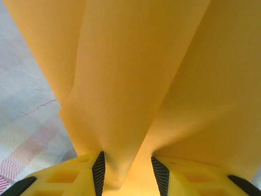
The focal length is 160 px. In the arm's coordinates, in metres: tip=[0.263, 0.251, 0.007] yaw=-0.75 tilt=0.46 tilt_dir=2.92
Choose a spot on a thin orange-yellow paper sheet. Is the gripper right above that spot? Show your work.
Thin orange-yellow paper sheet: pixel (134, 81)
Going straight down, the gripper lands at: (132, 156)
Gap right in the picture ≈ 0.001 m
Gap up in the picture ≈ 0.052 m
Picture right, in the arm's axes = (cos(yaw), sin(yaw)) = (cos(-0.75), sin(-0.75)) = (0.732, -0.682)
Picture up, in the arm's axes = (-sin(yaw), cos(yaw)) = (0.682, 0.732)
Move = gap right * picture right + gap up * picture up = 0.001 * (0.732, -0.682) + 0.052 * (0.682, 0.732) = (0.036, 0.037) m
Goal = tip + move = (0.263, 0.251) + (0.036, 0.037) = (0.299, 0.288) m
Length of the move = sqrt(0.036^2 + 0.037^2) = 0.052 m
Lined up (within 0.02 m)? 0.052 >= 0.02, so no
